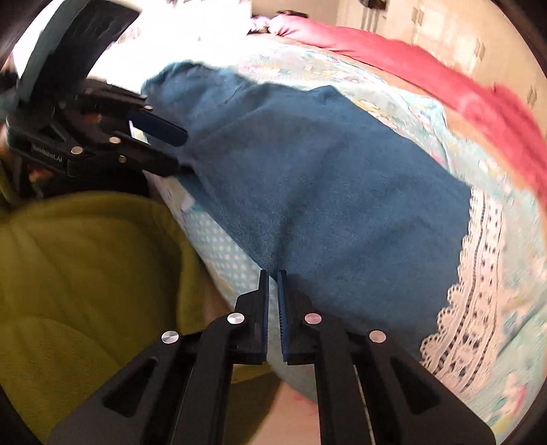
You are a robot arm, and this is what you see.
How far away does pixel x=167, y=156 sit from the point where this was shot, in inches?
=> About 5.1 inches
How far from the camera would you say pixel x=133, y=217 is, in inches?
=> About 8.0 inches
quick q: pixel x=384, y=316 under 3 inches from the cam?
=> No
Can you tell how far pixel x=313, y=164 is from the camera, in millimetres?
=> About 154 millimetres
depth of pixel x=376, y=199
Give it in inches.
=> About 5.4 inches
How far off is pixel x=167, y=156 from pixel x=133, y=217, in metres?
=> About 0.120 metres
